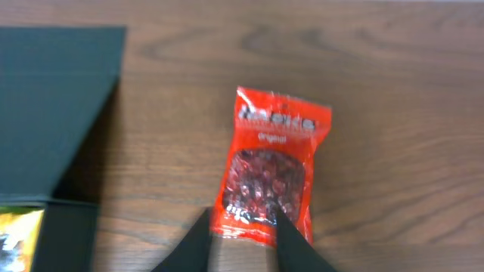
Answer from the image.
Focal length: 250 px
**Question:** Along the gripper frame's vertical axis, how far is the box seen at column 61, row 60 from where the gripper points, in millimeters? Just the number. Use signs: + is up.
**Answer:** 26

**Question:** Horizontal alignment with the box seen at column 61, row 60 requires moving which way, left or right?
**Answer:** left

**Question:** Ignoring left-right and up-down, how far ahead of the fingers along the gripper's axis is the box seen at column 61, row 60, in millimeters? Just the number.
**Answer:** 264

